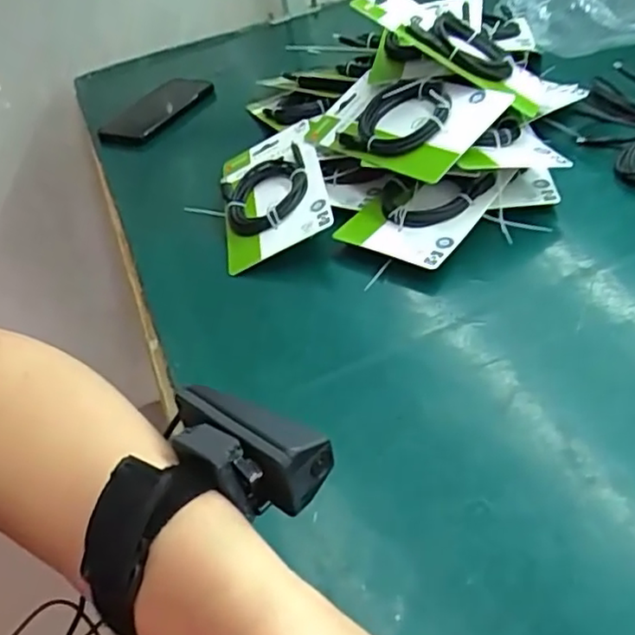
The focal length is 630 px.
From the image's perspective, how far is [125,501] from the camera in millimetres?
224

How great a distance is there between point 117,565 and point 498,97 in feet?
1.432

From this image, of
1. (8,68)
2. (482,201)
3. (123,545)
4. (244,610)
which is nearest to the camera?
(244,610)

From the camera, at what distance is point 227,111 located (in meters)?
0.860

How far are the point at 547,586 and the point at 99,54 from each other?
109.1 centimetres

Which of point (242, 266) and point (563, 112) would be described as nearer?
point (242, 266)

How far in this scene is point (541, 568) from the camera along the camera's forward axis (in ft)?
1.025

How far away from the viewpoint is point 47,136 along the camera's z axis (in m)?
1.273

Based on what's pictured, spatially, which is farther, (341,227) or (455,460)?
(341,227)

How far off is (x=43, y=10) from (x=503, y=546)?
110.0 cm

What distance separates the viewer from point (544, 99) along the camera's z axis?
0.622 metres

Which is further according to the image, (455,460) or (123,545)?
(455,460)

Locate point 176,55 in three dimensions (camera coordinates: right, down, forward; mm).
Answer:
(-209, -389, 943)

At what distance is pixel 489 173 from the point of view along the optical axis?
528 mm

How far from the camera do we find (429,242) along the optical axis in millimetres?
501

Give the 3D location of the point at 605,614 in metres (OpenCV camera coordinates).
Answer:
(0.133, 0.137, 0.293)

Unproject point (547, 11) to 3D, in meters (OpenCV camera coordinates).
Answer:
(0.261, -0.347, 0.720)

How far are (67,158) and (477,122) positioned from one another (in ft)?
3.417

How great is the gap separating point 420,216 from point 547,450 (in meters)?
0.226

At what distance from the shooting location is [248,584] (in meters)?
0.205

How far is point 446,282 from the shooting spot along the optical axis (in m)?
0.482

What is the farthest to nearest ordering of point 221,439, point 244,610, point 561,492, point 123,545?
point 561,492, point 221,439, point 123,545, point 244,610

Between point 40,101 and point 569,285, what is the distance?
111.8cm
